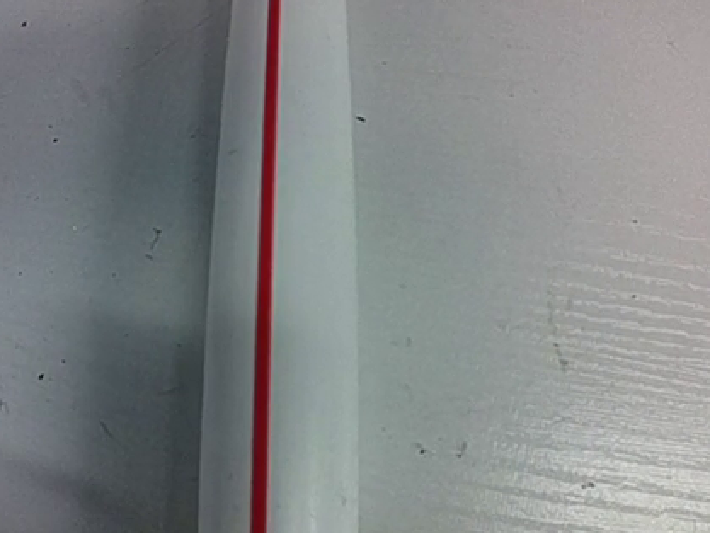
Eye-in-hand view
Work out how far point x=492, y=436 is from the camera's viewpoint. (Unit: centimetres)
10

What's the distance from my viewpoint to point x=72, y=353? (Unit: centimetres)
11

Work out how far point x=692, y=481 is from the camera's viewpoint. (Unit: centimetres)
9

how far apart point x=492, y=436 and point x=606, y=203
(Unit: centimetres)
5

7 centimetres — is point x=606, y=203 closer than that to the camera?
No

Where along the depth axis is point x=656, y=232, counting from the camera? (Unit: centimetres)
11

